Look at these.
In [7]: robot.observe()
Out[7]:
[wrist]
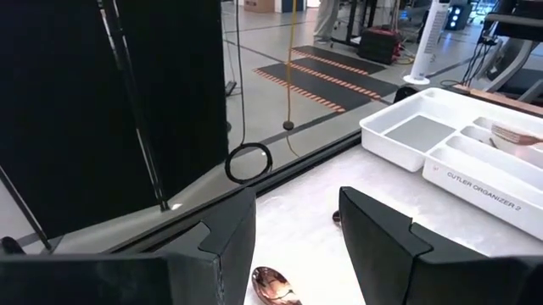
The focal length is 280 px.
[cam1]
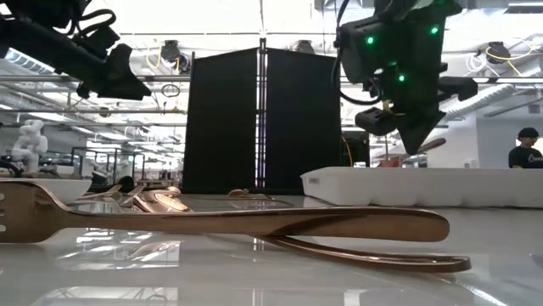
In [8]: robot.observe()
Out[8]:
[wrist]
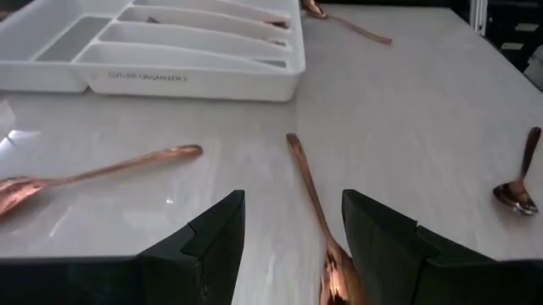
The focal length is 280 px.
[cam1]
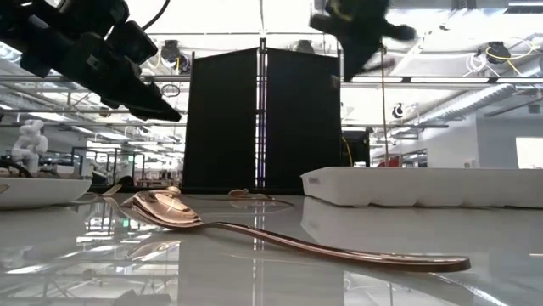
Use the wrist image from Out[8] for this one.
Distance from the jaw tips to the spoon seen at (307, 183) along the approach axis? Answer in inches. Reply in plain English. About 5.5 inches, forward only.
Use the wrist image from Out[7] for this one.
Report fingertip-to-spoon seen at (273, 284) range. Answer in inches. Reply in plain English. About 7.8 inches from the spoon seen at (273, 284).
